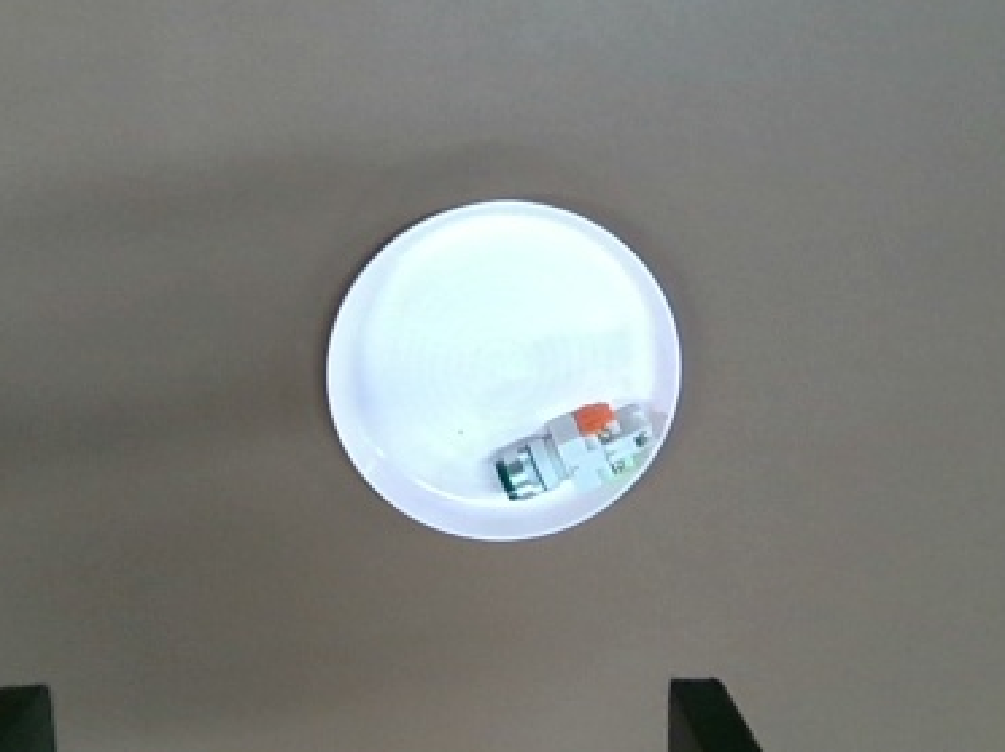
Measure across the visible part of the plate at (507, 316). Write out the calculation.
True size: about 18.6 cm
Opposite edges: (327, 371), (680, 371)
Apparent size = 680 - 327 = 353 px
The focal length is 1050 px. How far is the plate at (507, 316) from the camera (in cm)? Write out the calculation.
Distance from the camera = focal length * true size / apparent size = 1050 * 18.6 / 353 = 55.3 cm
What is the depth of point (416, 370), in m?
0.556
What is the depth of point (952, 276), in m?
0.553
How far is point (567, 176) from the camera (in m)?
0.537
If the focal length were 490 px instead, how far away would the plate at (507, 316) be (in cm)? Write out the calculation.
Distance from the camera = focal length * true size / apparent size = 490 * 18.6 / 353 = 25.8 cm
